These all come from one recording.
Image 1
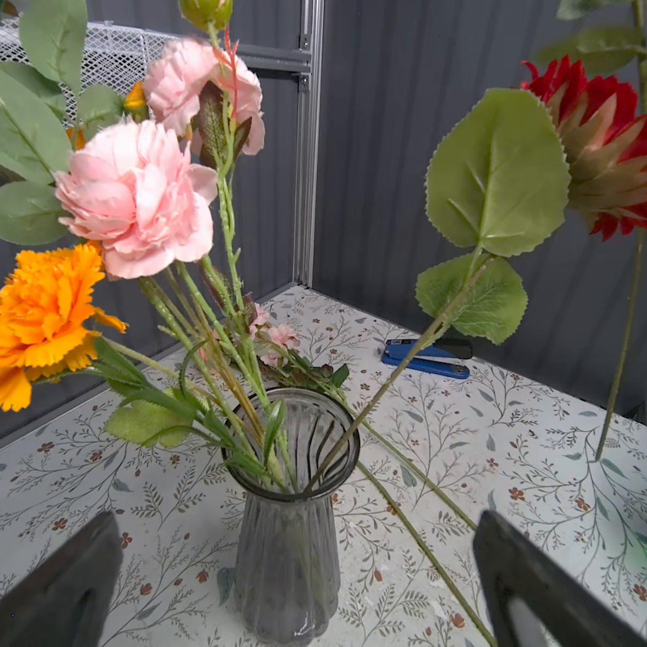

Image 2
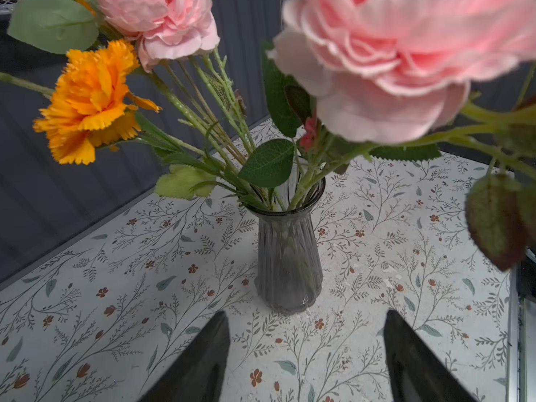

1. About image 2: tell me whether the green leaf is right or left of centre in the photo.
left
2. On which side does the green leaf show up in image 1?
right
